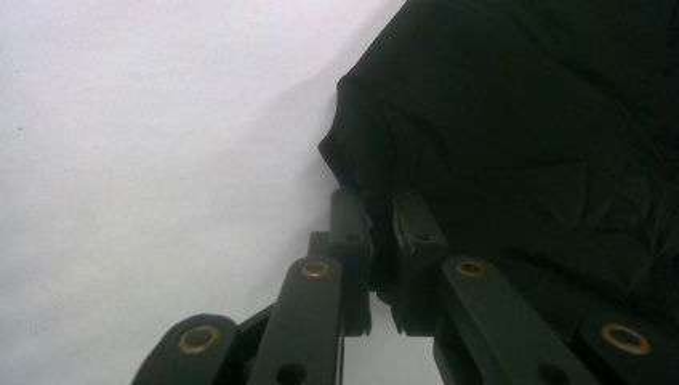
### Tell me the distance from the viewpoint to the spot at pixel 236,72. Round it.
The depth is 13 cm.

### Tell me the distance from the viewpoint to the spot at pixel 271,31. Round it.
The depth is 13 cm.

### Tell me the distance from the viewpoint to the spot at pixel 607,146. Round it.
The depth is 17 cm.

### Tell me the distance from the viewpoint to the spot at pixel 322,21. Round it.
The depth is 14 cm.

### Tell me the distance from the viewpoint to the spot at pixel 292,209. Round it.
The depth is 13 cm.

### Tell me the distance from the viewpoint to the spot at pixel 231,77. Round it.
The depth is 13 cm.

